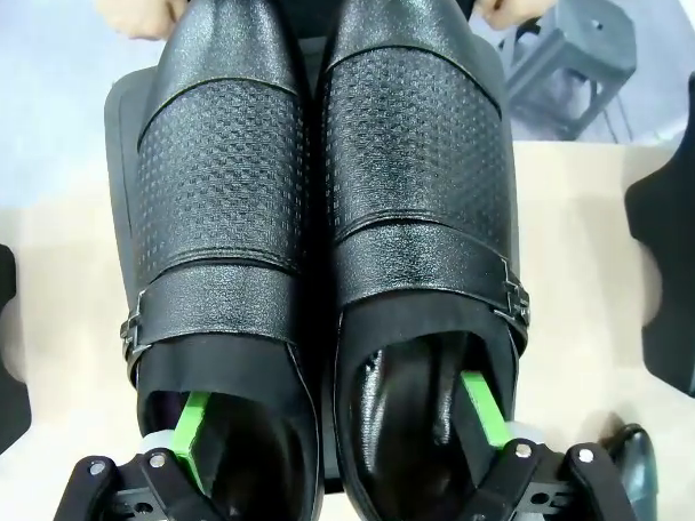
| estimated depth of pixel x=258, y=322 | 0.11 m |
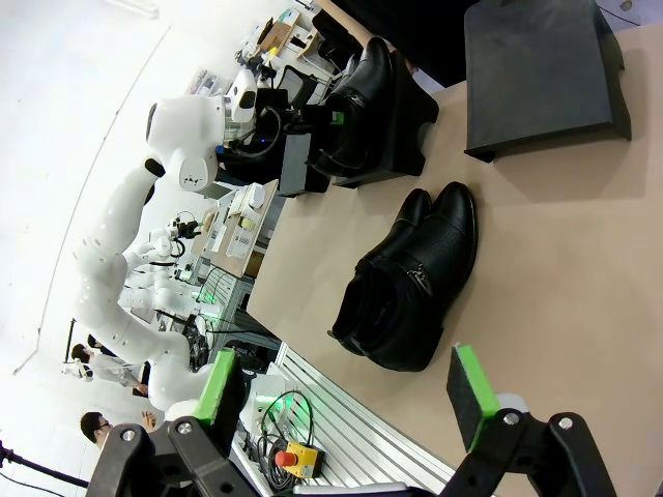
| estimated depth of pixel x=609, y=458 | 0.23 m |
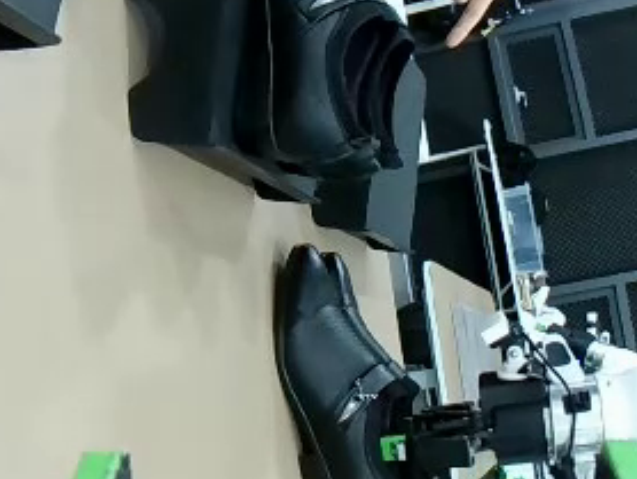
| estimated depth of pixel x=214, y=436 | 0.62 m |
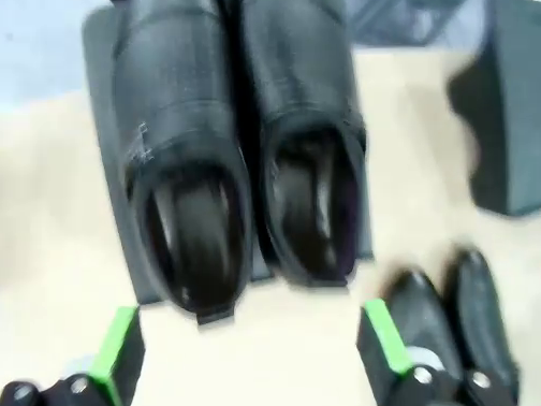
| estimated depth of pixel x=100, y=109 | 0.27 m |
